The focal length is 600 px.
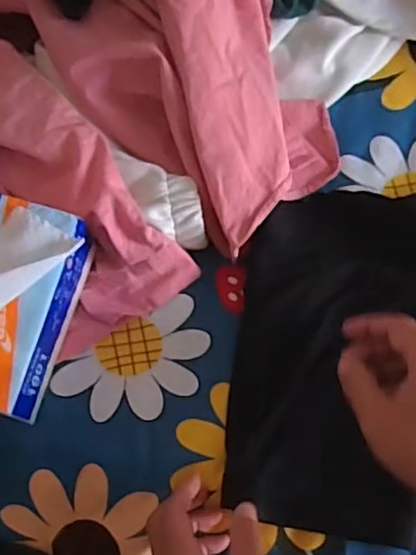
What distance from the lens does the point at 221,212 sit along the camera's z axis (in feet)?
1.66

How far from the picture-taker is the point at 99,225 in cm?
48.2

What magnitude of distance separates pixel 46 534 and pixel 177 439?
5.66 inches

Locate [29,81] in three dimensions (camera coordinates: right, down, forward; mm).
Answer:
(-147, -154, 530)

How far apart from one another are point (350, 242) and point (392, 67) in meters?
0.21

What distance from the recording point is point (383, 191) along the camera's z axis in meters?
0.58

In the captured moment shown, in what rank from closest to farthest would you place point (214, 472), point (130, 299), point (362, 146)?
1. point (214, 472)
2. point (130, 299)
3. point (362, 146)

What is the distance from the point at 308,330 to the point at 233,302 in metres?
0.07

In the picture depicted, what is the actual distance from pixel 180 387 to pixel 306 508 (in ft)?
0.46

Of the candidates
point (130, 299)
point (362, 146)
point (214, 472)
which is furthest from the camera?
point (362, 146)

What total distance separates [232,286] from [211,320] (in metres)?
0.04

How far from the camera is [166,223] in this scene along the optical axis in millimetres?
506

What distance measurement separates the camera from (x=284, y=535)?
0.46 m

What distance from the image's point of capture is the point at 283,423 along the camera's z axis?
18.65 inches

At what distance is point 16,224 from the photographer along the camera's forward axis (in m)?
0.46

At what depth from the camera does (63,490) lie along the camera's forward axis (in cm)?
47.0

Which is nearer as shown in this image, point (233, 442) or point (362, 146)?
point (233, 442)

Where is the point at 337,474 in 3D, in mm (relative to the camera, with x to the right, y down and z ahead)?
(103, 156, 462)

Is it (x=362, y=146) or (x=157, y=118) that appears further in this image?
(x=362, y=146)

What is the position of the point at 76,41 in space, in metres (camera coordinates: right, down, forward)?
(-0.106, -0.180, 0.525)

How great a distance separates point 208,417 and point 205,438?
0.02 m

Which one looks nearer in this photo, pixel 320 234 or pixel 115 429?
pixel 115 429

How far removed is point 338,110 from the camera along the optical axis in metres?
0.60
